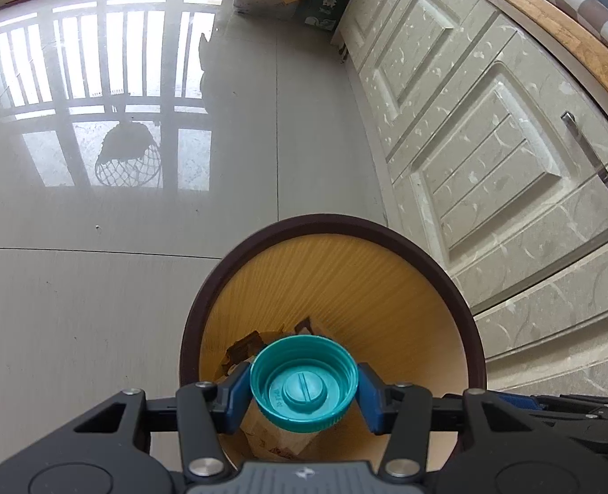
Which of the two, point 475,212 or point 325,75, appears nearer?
point 475,212

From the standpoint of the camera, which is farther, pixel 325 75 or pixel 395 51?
pixel 325 75

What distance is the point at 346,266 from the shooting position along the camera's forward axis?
1.063 feet

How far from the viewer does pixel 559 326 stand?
252 millimetres

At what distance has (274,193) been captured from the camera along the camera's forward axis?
614 millimetres

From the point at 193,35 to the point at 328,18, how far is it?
49.8 centimetres

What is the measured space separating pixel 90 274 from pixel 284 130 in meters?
0.499

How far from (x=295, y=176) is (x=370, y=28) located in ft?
1.664

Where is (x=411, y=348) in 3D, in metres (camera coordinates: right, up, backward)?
(0.114, -0.104, -0.325)

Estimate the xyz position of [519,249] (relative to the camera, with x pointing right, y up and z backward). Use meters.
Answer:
(0.242, 0.006, -0.319)

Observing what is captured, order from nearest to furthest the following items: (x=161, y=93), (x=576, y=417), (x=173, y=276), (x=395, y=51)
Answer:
(x=576, y=417) < (x=173, y=276) < (x=395, y=51) < (x=161, y=93)

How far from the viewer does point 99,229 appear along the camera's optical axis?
477 millimetres

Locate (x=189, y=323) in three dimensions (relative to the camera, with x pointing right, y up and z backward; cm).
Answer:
(-7.3, -4.7, -19.8)

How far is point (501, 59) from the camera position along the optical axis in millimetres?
341

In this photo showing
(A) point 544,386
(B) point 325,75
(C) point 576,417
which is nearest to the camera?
(C) point 576,417

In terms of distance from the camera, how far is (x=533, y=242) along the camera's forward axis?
300 millimetres

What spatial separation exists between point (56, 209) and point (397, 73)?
70.7 centimetres

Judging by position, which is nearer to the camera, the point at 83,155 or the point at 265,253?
the point at 265,253

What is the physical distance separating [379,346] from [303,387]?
10.24 inches

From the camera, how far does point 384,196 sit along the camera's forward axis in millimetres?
675

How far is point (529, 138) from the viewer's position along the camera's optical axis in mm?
308

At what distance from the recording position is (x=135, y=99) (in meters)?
0.649

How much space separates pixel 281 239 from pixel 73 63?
935mm
